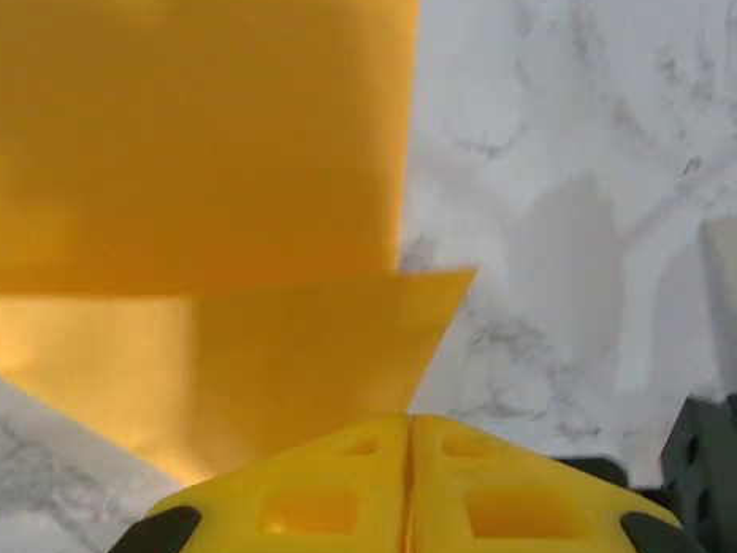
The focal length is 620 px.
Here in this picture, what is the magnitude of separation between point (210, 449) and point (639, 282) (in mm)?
164

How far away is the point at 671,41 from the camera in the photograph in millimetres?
199

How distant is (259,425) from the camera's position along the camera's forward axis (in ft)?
0.414

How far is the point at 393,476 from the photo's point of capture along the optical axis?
2.84 inches

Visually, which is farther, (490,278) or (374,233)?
(490,278)

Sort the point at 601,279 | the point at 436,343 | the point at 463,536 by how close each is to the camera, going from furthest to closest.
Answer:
the point at 601,279, the point at 436,343, the point at 463,536

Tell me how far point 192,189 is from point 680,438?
0.128 metres

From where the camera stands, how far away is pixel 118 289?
10.4cm

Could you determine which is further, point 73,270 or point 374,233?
point 374,233

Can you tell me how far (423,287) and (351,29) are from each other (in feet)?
0.200

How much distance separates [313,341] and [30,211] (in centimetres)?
5.8

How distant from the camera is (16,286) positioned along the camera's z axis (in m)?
0.095

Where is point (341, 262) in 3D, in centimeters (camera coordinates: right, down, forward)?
(-0.6, -0.3, 13.2)

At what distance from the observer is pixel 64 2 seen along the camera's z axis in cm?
9.1

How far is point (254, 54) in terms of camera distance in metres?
0.111

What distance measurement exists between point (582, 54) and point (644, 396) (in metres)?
0.140

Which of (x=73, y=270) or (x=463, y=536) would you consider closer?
(x=463, y=536)

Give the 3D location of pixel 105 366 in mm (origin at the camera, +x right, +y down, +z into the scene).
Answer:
(-43, 15, 105)

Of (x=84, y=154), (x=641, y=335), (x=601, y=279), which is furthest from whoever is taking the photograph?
(x=641, y=335)

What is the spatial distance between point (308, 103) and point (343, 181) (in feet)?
0.058

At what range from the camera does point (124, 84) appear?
99 mm

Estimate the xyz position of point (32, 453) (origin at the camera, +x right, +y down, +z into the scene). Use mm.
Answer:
(-54, 28, 103)

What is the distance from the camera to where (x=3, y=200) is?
92mm
